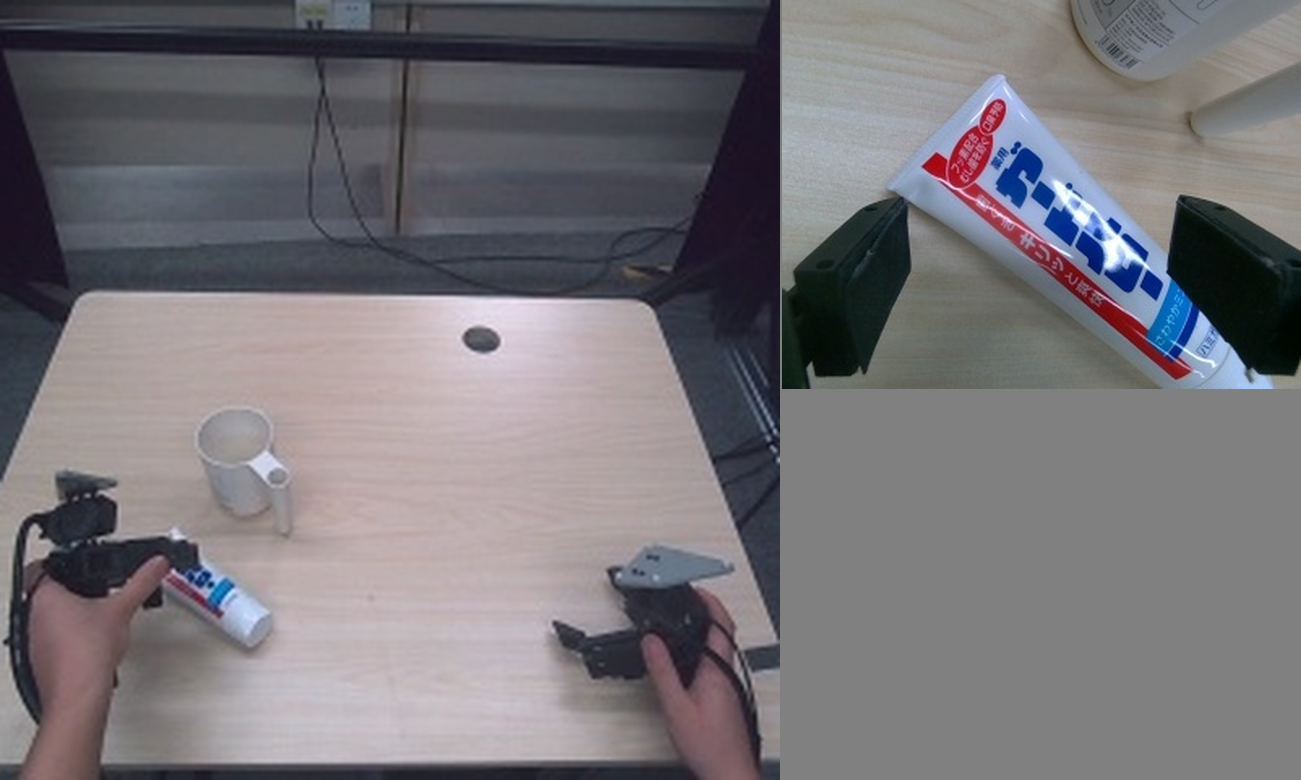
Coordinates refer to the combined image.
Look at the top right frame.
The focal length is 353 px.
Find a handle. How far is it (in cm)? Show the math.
Position in the image: (1279, 90)
Endpoints: (1266, 76), (1284, 117)
Size in pixels = sqrt((1284 - 1266)^2 + (117 - 76)^2) = 45 px
Actual size: about 1.8 cm
Depth = focal length * actual size / size in pixels = 353 * 1.8 / 45 = 14.1 cm
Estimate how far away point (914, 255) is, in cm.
13.1
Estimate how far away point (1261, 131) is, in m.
0.204
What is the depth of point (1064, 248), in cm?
12.8
